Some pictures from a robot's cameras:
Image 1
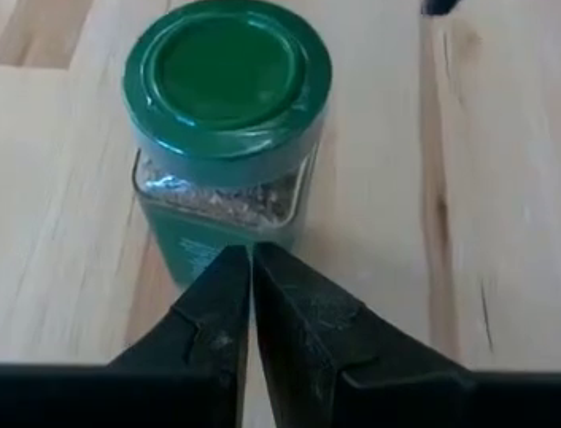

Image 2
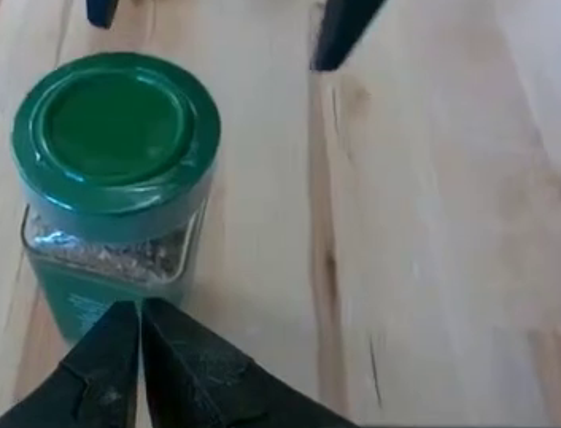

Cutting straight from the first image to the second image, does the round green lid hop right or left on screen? left
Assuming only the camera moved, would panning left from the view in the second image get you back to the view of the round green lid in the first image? yes
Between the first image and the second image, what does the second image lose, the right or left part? left
